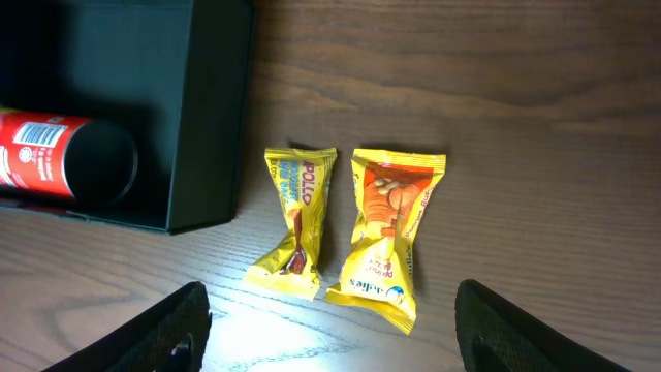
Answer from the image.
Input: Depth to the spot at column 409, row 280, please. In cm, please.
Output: 23.1 centimetres
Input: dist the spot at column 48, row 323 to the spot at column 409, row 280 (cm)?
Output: 33.3 centimetres
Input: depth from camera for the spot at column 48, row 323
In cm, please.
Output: 31.0 centimetres
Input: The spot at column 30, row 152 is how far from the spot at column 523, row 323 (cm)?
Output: 30.1 centimetres
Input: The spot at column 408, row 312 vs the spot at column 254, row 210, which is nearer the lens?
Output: The spot at column 408, row 312
